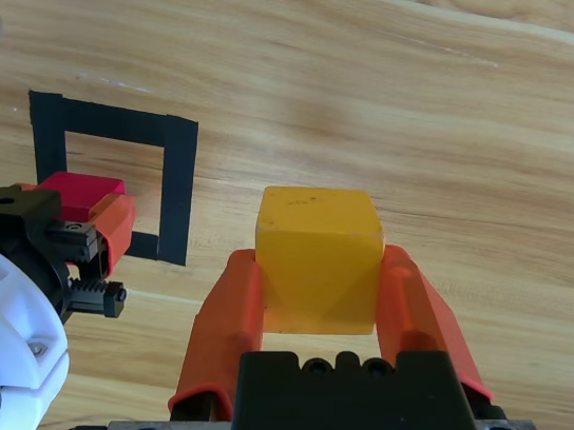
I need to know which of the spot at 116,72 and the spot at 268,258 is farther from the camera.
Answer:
The spot at 116,72.
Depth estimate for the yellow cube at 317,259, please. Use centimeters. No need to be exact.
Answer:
13 cm.
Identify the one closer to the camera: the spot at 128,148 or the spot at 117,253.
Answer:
The spot at 117,253.
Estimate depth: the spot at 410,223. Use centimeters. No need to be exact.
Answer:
28 cm.
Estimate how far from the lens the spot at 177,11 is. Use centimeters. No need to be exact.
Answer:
24 cm.
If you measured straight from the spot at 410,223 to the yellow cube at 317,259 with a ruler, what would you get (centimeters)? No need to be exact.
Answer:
17 cm.
